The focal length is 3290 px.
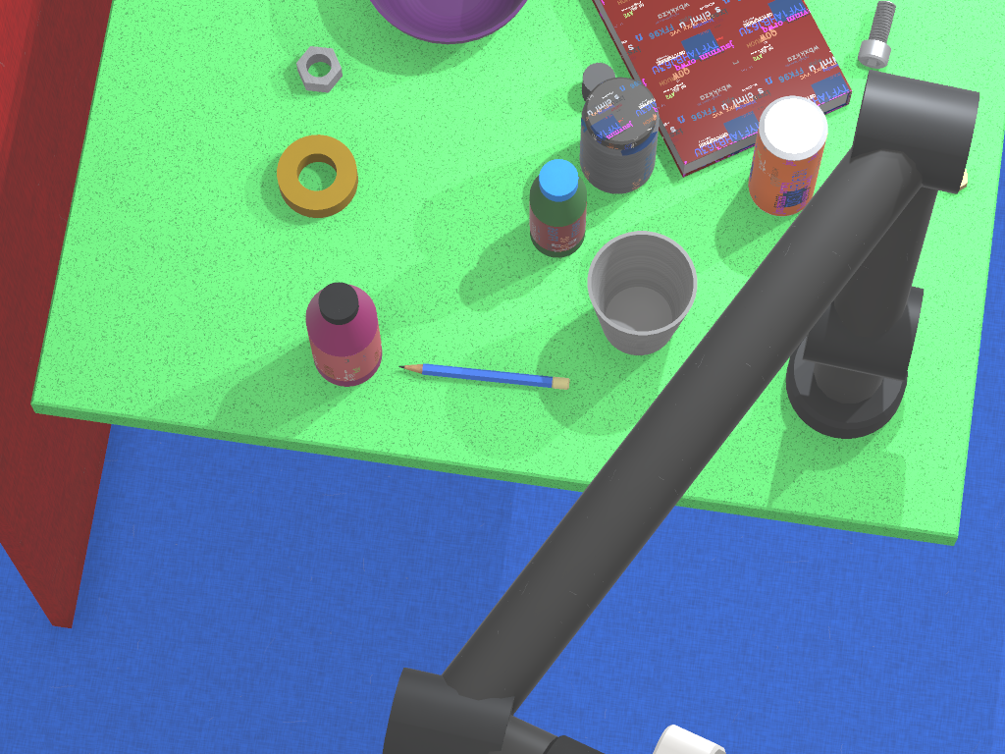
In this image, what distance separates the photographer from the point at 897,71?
2670mm

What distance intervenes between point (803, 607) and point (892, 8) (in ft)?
2.906

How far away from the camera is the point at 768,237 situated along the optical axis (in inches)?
103.50

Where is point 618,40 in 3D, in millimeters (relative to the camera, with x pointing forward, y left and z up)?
(2663, -94, 272)

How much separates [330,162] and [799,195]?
37.7 centimetres

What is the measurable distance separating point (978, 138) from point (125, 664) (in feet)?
3.788

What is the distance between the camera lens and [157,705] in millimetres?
3349

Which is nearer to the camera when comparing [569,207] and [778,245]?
[778,245]

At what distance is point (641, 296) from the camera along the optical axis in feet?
8.567

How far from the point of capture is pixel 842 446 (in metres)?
2.578

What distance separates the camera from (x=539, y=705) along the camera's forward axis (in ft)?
10.978

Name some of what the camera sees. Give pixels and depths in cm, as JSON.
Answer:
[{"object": "bolt", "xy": [877, 37], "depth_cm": 265.8}, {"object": "pencil", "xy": [490, 375], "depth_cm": 258.8}]

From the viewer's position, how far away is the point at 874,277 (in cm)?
235.2

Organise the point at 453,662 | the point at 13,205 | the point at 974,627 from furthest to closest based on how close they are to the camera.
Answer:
the point at 974,627, the point at 13,205, the point at 453,662

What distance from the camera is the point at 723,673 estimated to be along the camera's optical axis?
335.4 cm

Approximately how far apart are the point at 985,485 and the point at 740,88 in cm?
90.3

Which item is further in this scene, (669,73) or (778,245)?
(669,73)

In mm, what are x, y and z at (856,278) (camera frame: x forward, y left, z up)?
(2364, -255, 71)
